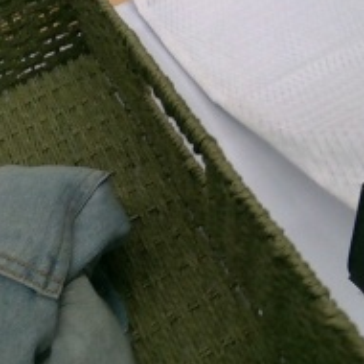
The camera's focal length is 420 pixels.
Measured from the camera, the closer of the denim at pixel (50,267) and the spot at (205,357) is the denim at pixel (50,267).
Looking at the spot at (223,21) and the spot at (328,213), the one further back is the spot at (223,21).
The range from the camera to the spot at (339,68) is 0.354 metres.
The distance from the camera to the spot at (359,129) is 0.323 metres.
